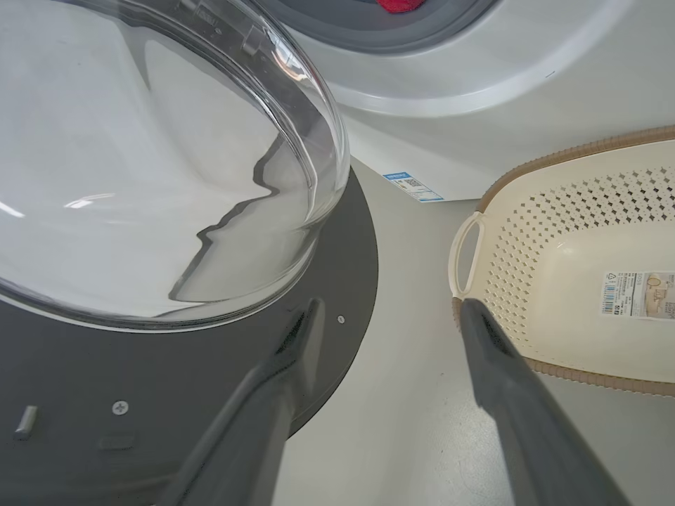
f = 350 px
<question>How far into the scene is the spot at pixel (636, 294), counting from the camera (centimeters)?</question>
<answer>about 36.3 cm</answer>
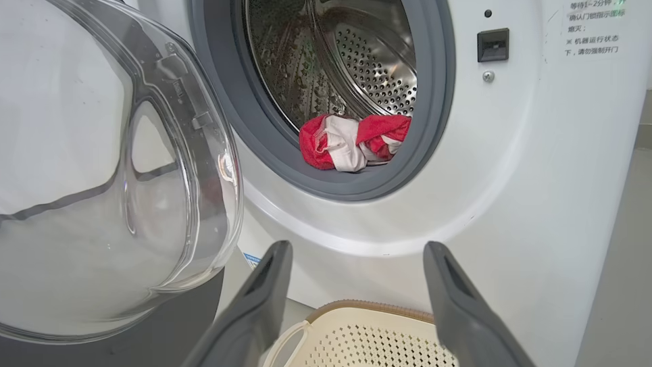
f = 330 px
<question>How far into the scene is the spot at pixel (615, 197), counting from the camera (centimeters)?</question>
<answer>about 23.2 cm</answer>
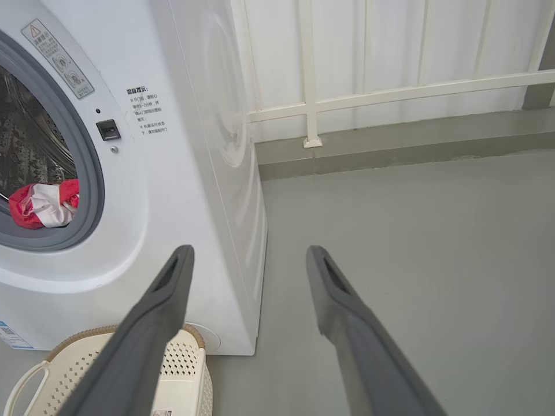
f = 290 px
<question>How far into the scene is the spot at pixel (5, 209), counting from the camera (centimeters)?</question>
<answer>about 44.7 cm</answer>
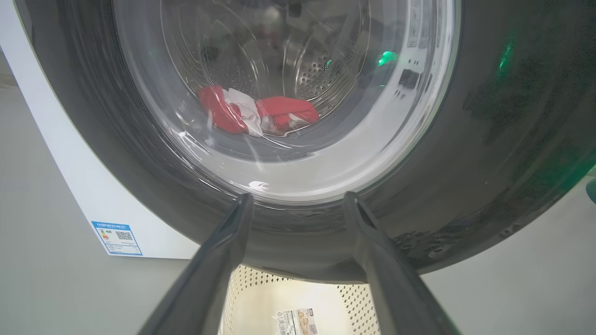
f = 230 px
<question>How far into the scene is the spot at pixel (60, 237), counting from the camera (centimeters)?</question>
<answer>about 45.3 cm</answer>
